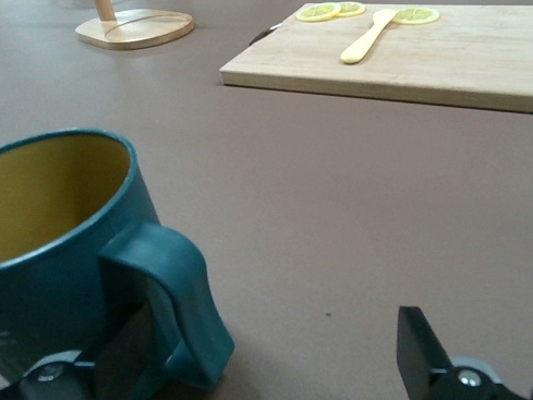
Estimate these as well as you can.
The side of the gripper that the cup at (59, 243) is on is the left.
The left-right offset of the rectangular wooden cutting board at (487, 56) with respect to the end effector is 184 millimeters to the right.
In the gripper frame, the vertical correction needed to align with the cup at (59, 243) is 44 millimeters up.
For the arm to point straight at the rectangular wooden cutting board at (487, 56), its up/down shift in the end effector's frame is 147 millimeters up.
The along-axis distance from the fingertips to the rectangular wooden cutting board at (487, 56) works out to 243 millimeters.
